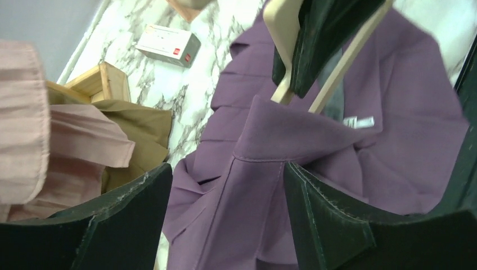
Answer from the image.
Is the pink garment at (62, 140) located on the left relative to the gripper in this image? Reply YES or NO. YES.
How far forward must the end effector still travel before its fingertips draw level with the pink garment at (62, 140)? 6.4 cm or so.
